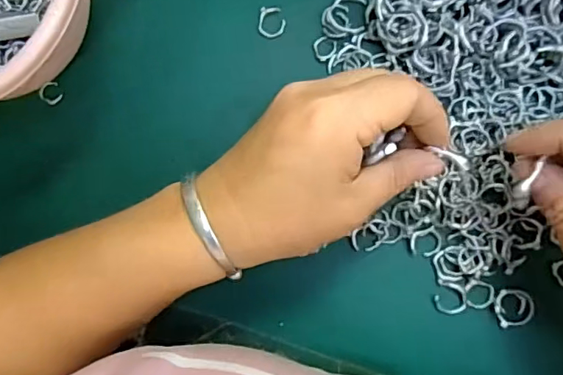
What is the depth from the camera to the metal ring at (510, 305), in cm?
28.3
